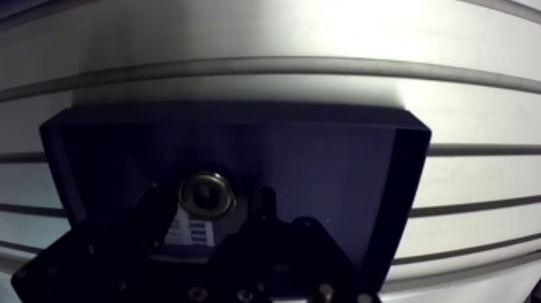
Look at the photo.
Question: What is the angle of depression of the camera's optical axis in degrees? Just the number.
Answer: 64

